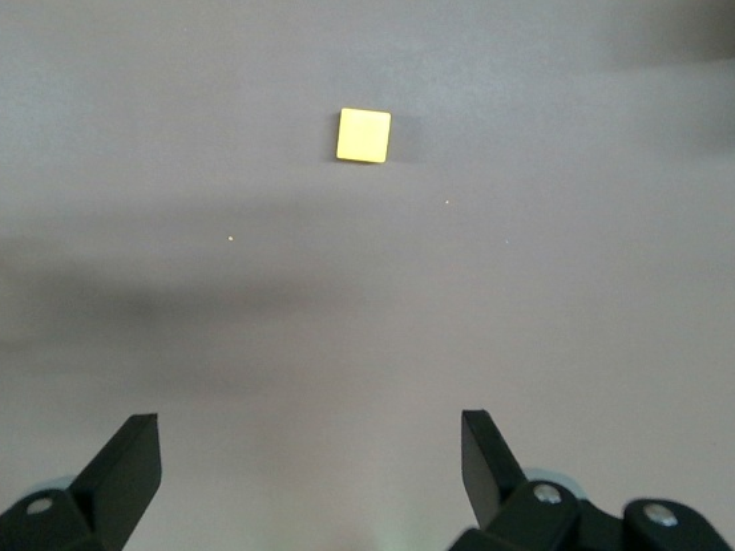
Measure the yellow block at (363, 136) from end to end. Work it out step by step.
True size ≈ 5.0 cm
Edge pixels: (361, 161), (366, 111)
Size in pixels = √((366 − 361)² + (161 − 111)²) = 50 px
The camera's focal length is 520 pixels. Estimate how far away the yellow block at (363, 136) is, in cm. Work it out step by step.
Distance from the camera = focal length × true size ÷ size in pixels = 520 × 5.0 ÷ 50 = 52.0 cm
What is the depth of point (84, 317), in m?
0.609
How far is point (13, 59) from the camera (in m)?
0.553
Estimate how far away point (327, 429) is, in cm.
62.9
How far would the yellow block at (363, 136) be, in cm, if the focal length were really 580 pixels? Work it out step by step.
Distance from the camera = focal length × true size ÷ size in pixels = 580 × 5.0 ÷ 50 = 58.0 cm
